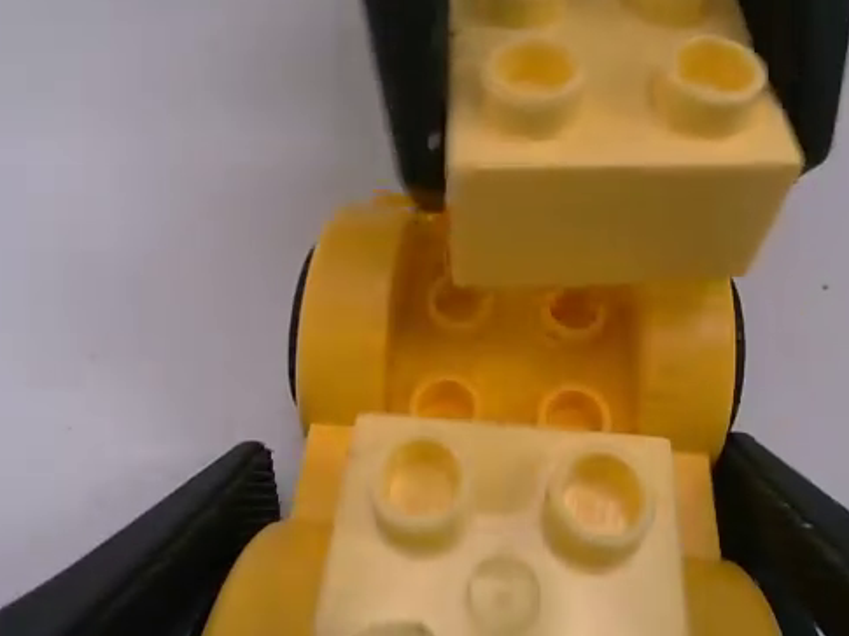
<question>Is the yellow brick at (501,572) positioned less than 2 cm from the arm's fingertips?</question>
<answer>No.</answer>
